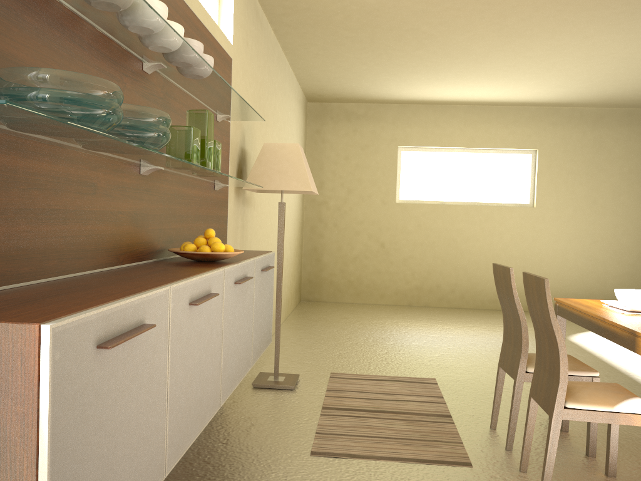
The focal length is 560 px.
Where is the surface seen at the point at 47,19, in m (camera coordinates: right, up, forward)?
(-0.76, 0.61, 1.54)

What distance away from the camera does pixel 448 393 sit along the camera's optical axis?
13.4ft

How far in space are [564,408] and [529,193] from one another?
6.24 metres

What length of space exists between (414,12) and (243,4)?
1.49m

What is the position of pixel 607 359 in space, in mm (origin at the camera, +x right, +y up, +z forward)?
(2765, -1143, 5349)

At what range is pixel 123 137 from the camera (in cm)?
155

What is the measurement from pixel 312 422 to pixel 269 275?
95 cm

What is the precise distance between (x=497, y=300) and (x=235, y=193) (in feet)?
17.9

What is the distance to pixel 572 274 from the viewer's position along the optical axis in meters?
8.09

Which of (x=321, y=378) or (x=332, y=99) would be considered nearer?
(x=321, y=378)

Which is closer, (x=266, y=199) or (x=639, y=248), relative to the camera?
(x=266, y=199)

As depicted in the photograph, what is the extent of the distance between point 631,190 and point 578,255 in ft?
3.90

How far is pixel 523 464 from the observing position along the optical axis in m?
2.81

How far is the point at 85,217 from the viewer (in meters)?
1.79

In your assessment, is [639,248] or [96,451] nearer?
[96,451]

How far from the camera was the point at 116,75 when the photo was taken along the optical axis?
1.96 m

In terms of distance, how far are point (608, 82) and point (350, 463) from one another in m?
5.85

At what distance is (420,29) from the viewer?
5019 millimetres

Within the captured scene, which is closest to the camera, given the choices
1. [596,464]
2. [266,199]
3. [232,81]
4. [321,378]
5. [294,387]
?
[596,464]

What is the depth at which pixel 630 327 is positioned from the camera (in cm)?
260

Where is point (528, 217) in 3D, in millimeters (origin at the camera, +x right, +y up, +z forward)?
(3042, 343, 8114)

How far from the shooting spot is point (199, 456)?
9.41 ft

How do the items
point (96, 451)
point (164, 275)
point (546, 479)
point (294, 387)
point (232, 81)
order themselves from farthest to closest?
point (294, 387) > point (232, 81) > point (546, 479) > point (164, 275) > point (96, 451)
